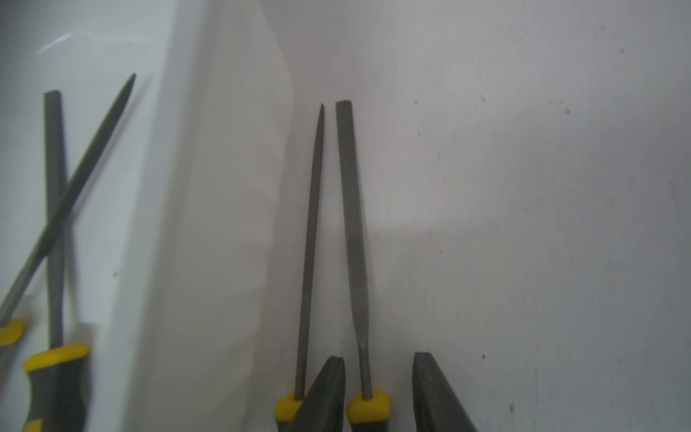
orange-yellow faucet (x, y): Not in view.
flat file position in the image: <353, 225>
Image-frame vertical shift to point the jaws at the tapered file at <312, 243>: Up.
